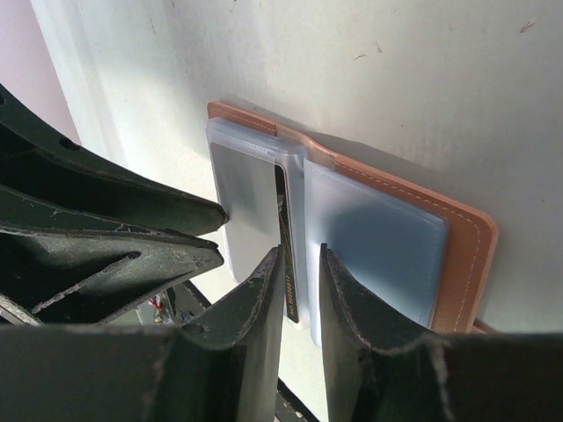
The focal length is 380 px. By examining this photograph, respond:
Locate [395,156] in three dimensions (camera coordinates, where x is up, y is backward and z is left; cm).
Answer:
(1.7, -11.8, -3.6)

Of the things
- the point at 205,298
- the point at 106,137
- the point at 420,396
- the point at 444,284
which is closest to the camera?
the point at 420,396

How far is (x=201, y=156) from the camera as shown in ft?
0.822

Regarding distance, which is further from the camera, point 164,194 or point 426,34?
point 164,194

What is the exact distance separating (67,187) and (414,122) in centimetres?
15.8

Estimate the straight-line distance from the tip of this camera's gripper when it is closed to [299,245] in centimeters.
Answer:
1.1

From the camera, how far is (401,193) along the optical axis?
0.379ft

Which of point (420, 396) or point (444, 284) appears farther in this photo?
point (444, 284)

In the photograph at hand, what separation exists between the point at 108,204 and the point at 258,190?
0.250 ft

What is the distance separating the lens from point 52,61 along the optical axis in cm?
65.1

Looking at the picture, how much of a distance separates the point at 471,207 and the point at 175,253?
0.123m

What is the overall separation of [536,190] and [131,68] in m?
0.300

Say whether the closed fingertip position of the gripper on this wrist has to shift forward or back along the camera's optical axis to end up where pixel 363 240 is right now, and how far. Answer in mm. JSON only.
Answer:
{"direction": "back", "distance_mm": 20}

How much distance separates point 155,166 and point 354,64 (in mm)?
265

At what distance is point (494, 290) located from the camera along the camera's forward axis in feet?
0.344

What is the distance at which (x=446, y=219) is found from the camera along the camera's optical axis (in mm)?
105

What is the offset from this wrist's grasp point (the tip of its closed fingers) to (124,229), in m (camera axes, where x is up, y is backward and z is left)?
(0.009, -0.013, 0.073)

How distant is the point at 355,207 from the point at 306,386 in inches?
6.44

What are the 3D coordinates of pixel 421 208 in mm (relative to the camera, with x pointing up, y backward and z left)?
(1, -110, -42)

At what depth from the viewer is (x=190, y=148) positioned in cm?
26.1

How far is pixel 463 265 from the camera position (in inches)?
4.11

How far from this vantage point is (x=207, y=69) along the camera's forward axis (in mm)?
202

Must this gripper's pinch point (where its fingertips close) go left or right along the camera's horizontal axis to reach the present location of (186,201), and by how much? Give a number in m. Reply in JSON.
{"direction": "left", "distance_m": 0.054}

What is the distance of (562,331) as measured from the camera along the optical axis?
0.092 metres

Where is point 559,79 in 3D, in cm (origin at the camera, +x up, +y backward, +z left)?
(2.8, -7.5, -5.8)

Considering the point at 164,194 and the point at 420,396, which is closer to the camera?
the point at 420,396

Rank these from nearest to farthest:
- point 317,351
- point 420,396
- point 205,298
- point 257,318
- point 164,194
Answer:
point 420,396 < point 257,318 < point 164,194 < point 317,351 < point 205,298
